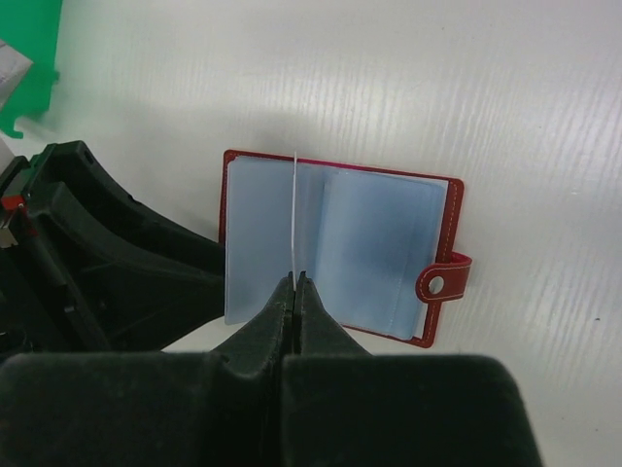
[request] What's the range from the camera to the surface at (561, 414)? Reply in plain English.
[reply] 0.212 metres from the camera.
[request] what is distance of the surface at (235, 180) to the camera
Reply in plain English.
[reply] Estimated at 0.189 metres.
[request] Give me the range from the camera to the surface at (138, 291). Reply in plain English.
[reply] 0.188 metres from the camera.
[request] Tell me the distance from the viewpoint to the surface at (455, 317). Reply in plain English.
[reply] Depth: 0.226 metres.
[request] I'd like the distance from the camera to the surface at (257, 138). Reply in plain English.
[reply] Close to 0.257 metres.
[request] The surface at (68, 20) vs the surface at (463, 328): is the first one farther from the camera? Reply YES or NO.
[reply] YES
[request] Could you tell me how far apart the surface at (455, 317) and the surface at (561, 414) really are? Reply in plain English.
[reply] Looks like 0.077 metres.
[request] How much is the distance from the surface at (138, 291) to the surface at (235, 180)? Reply in plain English.
[reply] About 0.073 metres apart.
